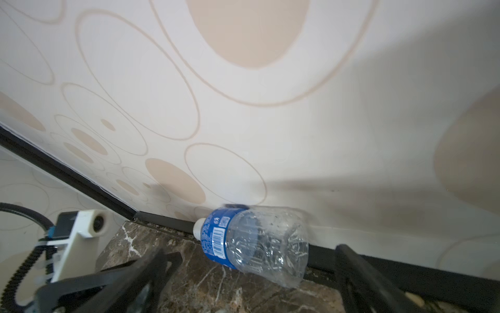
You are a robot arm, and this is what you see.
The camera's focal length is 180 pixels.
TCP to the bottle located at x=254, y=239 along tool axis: 5.8 centimeters.
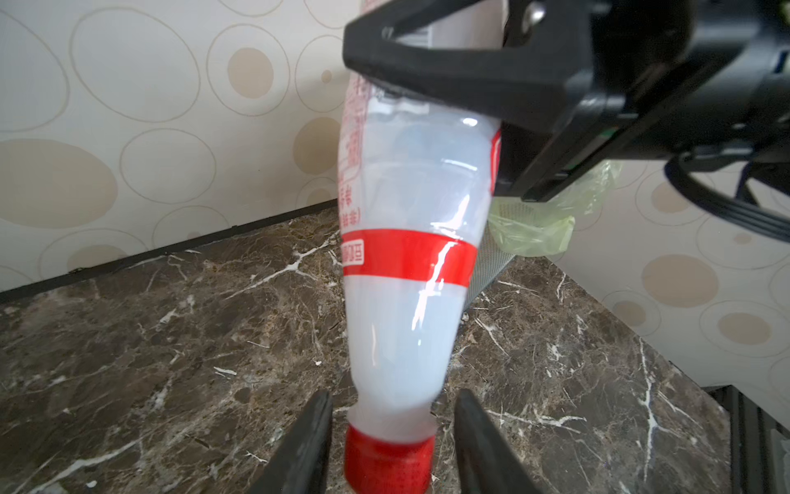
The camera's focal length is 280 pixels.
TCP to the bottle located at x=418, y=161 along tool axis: 2.4 centimeters.
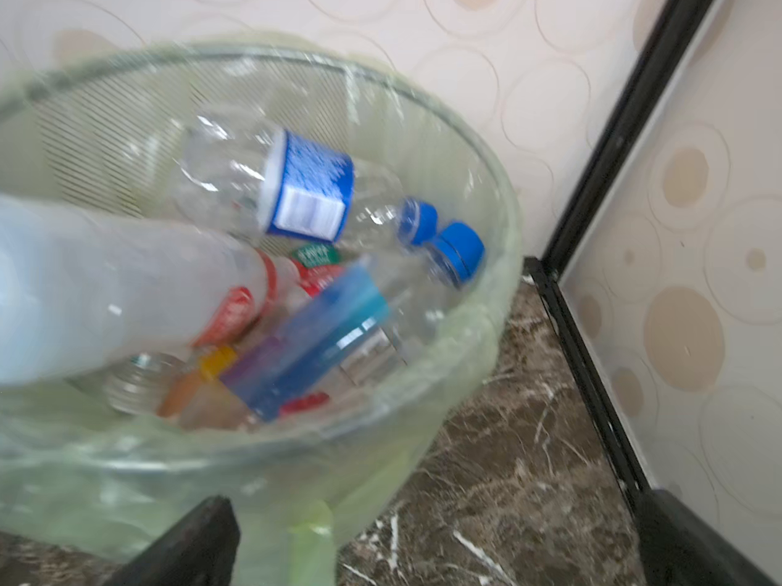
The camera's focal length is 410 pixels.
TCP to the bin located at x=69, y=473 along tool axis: 1.2 centimeters.
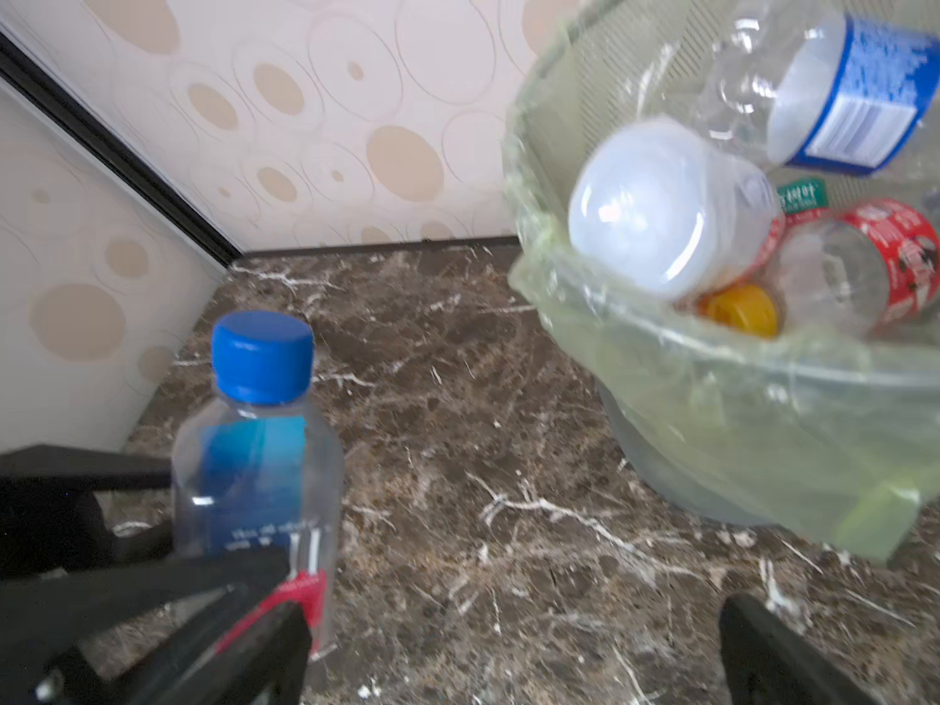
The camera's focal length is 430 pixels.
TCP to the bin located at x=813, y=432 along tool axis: 2.9 centimeters.
